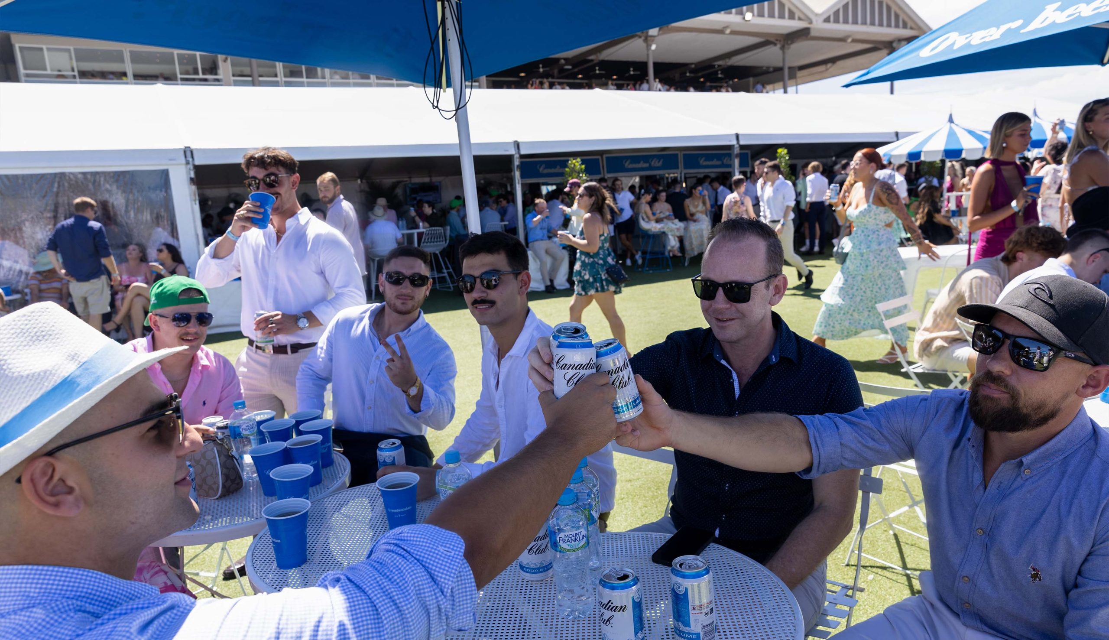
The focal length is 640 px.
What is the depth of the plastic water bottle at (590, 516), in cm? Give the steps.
Edges: (577, 469), (600, 574)
Real span ≈ 31.7 cm
Span in the image = sqrt((600 - 577)^2 + (574 - 469)^2) = 107 px
Distance = focal length * real span / span in the image = 640 * 31.7 / 107 = 189.6 cm
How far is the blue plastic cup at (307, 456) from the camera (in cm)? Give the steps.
Edges: (310, 434), (310, 486)
Real span ≈ 19.9 cm
Span in the image = 486 - 434 = 52 px
Distance = focal length * real span / span in the image = 640 * 19.9 / 52 = 244.9 cm
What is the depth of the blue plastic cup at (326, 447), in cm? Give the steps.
Edges: (321, 419), (322, 468)
Real span ≈ 21.0 cm
Span in the image = sqrt((322 - 321)^2 + (468 - 419)^2) = 49 px
Distance = focal length * real span / span in the image = 640 * 21.0 / 49 = 274.3 cm
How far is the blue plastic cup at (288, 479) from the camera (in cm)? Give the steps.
Edges: (269, 473), (312, 473)
Real span ≈ 15.0 cm
Span in the image = 312 - 269 = 43 px
Distance = focal length * real span / span in the image = 640 * 15.0 / 43 = 223.3 cm
